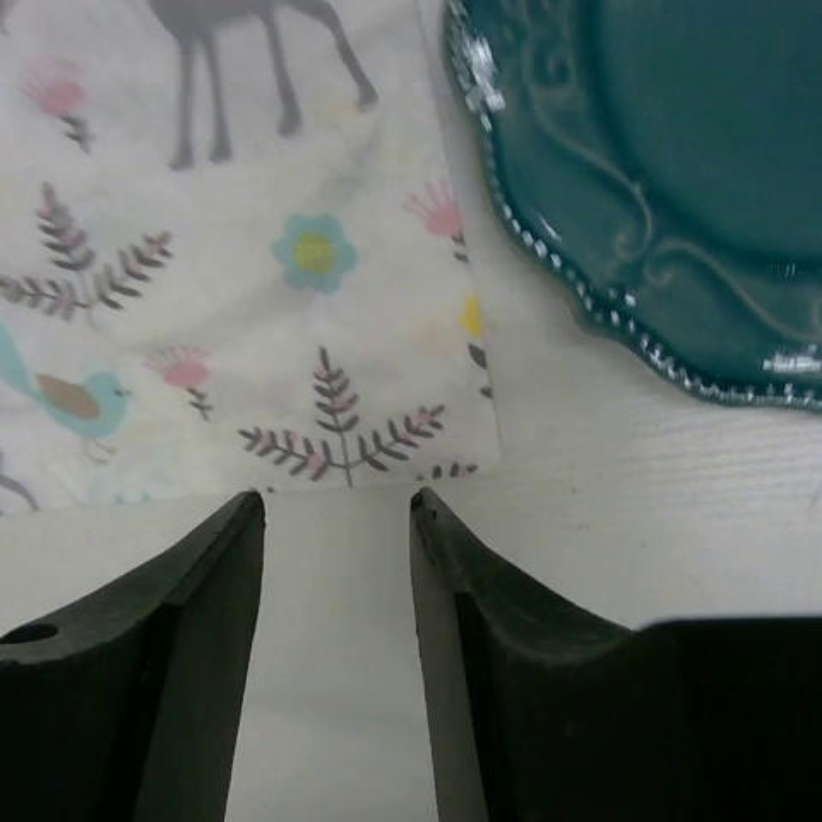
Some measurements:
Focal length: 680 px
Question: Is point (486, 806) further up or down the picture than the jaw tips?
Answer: In the picture, point (486, 806) appears further down.

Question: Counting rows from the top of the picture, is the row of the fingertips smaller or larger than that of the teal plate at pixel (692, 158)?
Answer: The row number is larger for the fingertips.

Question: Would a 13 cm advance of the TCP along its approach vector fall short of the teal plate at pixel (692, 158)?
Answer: No

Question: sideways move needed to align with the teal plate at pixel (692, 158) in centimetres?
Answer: 9.5 cm right or so.

